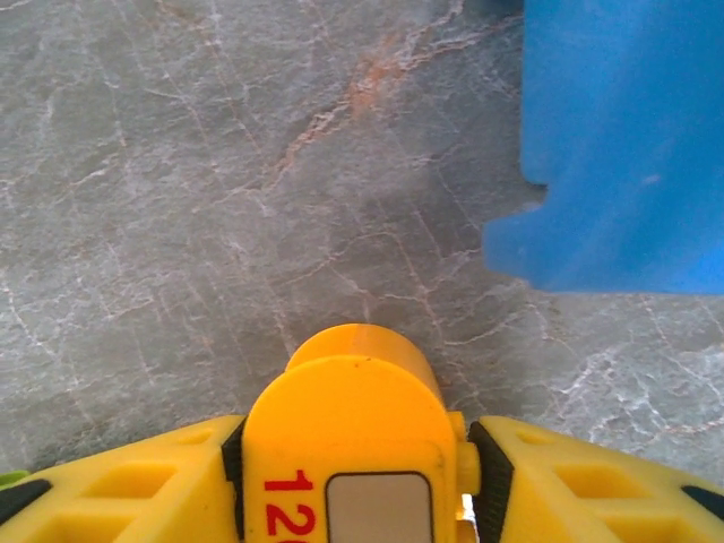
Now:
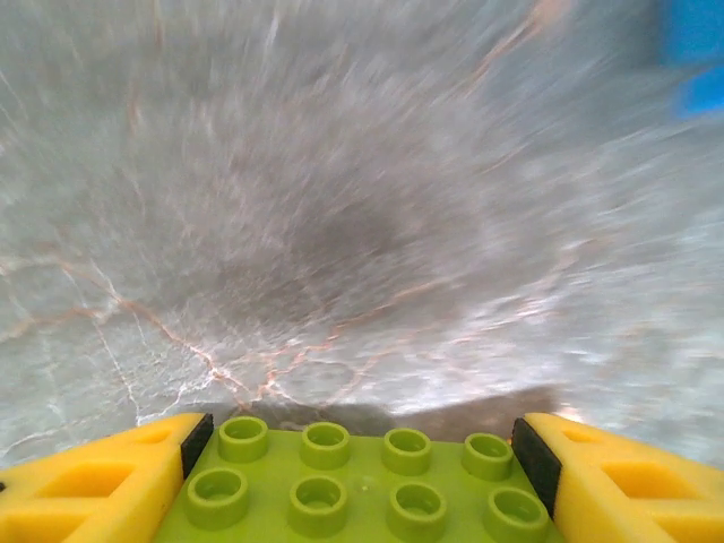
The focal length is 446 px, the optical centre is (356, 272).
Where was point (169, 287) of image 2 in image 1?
out of view
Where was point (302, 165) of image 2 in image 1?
[76, 263]
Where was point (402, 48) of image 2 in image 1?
[191, 133]
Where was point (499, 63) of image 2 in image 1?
[308, 153]
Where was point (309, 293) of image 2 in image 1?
[81, 409]
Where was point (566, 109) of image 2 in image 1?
[395, 210]
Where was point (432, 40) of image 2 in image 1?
[227, 124]
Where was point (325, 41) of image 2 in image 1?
[104, 124]
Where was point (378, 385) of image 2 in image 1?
hidden
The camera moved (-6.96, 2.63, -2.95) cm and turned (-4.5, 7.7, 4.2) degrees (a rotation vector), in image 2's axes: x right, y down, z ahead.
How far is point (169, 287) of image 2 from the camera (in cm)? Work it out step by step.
Match in image 1: out of view, so can't triangulate
Depth ≈ 13.3 cm
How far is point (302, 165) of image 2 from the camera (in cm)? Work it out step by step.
Match in image 1: (76, 263)
Lens distortion: small
Corrected for the turn = (76, 263) rotated by (4.5, -7.7, -4.2) degrees = (-18, 250)
Disparity in x = -18 - 302 = -320 px
Pixels from centre = -18 - 356 = -374 px
Depth = (focal length * move right - pixels from centre * move ahead) / disparity = (446 * (-6.96) - (-374) * (-2.95)) / (-320) = (-3104.16 - 1103.3) / (-320) = -4207.46 / (-320) = 13.1 cm
